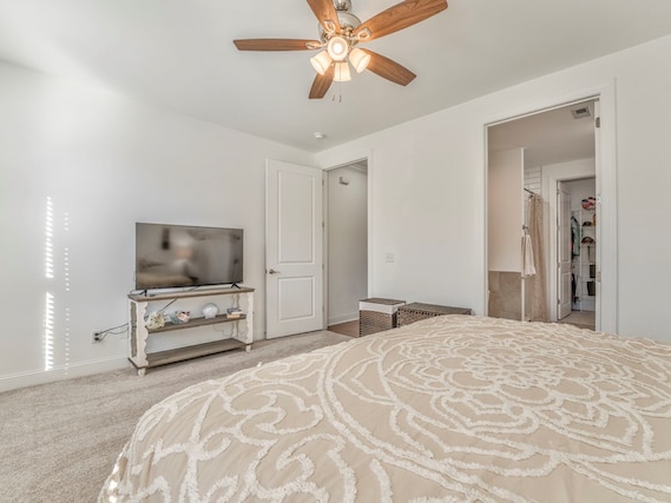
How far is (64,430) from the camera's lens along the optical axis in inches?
80.3

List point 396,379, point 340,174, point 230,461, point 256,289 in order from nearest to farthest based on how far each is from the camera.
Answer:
point 230,461, point 396,379, point 256,289, point 340,174

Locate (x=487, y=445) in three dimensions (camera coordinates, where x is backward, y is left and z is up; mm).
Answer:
(-628, -303, -386)

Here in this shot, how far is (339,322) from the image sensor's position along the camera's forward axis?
207 inches

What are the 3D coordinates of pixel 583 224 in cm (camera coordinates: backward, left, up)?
(-613, -484, 53)

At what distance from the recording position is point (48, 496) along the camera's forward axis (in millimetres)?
1510

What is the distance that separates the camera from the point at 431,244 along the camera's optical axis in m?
3.39

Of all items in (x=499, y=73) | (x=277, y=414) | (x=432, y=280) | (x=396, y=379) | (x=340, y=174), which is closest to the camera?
(x=277, y=414)

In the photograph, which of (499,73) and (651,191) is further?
(499,73)

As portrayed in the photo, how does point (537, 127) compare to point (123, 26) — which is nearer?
point (123, 26)

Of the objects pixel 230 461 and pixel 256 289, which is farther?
pixel 256 289

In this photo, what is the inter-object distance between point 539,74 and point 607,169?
3.17ft

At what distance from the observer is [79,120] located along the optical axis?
3.00 m

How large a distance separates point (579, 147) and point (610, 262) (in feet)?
8.97

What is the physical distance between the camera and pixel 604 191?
2356 millimetres

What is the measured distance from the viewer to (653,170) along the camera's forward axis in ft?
7.10

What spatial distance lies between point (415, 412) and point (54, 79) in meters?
3.87

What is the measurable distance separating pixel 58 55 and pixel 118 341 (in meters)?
2.45

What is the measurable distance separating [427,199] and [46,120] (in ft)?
11.7

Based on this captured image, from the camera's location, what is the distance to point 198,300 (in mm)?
3620

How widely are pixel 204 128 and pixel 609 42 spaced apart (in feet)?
12.3

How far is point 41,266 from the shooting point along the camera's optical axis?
2.81 metres

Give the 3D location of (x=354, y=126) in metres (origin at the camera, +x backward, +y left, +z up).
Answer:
(-3.77, -0.23, 1.47)
